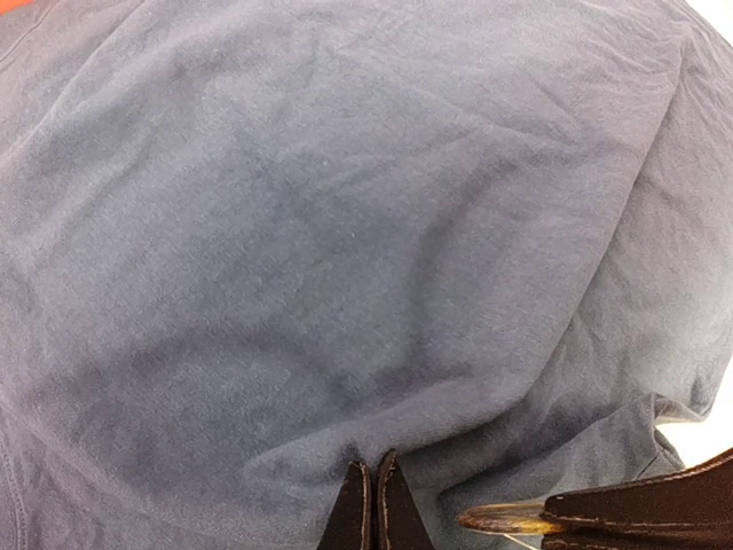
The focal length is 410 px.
please estimate depth for the spot at pixel (286, 383)
I need it in millimetres.
=> 122 mm.
I'd like the distance from the camera to the small gold brooch @ (504, 519). I need it in millimetres.
=> 72 mm.
What distance is there between the spot at pixel (702, 144) and the small gold brooch @ (504, 519), in millimetres?
=> 238 mm.
Estimate depth: the spot at pixel (171, 140). I need it in millimetres.
=> 144 mm.
So how far is the shirt @ (378, 440) from the spot at pixel (439, 94), in millimetres?
=> 138 mm.
